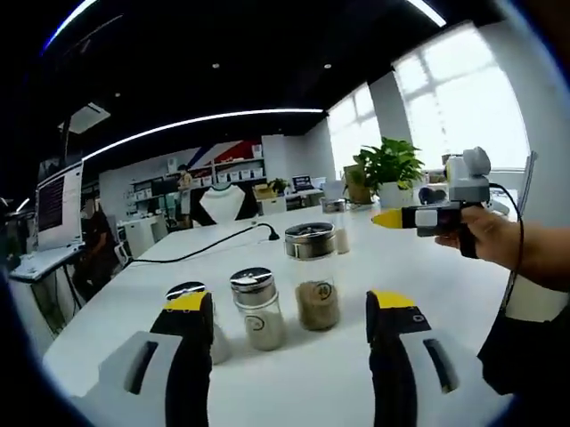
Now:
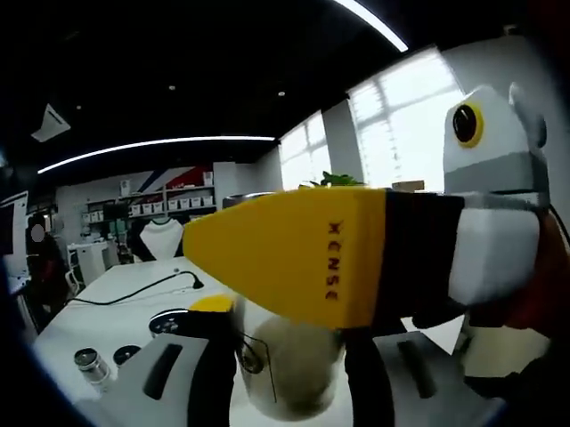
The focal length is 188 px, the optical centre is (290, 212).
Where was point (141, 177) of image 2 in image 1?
[187, 154]
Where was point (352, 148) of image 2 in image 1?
[401, 119]
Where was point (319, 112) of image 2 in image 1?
[365, 84]
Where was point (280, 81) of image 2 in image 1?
[324, 57]
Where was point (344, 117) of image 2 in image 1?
[391, 89]
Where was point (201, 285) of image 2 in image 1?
[277, 237]
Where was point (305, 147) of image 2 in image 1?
[354, 118]
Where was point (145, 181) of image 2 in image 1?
[192, 157]
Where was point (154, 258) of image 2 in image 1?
[214, 222]
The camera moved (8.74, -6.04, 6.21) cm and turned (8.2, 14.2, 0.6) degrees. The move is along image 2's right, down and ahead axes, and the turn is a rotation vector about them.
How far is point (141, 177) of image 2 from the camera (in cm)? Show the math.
Match in image 1: (187, 154)
Lens distortion: too large to triangulate
Estimated depth ≈ 397.2 cm
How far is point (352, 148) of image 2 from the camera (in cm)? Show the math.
Match in image 1: (401, 119)
Lens distortion: too large to triangulate
Estimated depth ≈ 264.1 cm
